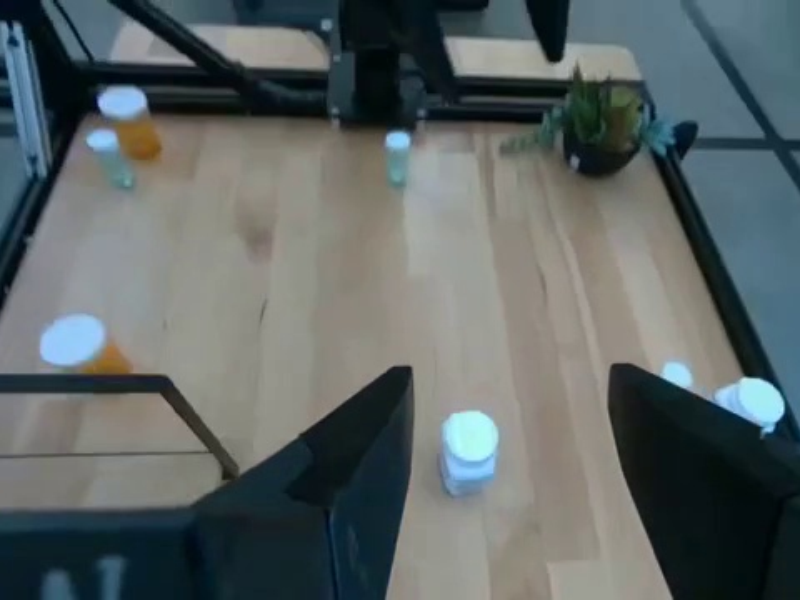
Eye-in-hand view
If the goal is to move the gripper toward the cap near (75, 334), is the correct sideways direction left or right?
1: left
2: right
Answer:
1
Would a 0.1 m advance along the gripper axis move the fingertips beyond the level of the cap near (75, 334)?
1: Yes
2: No
Answer:
2
Judging by the picture, is the gripper right of the white bottle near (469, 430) or left of it?
1: right
2: left
Answer:
1
Image-space vertical direction needed to move the white bottle onto the cap near (75, 334): up or down?
1: up
2: down
Answer:
1
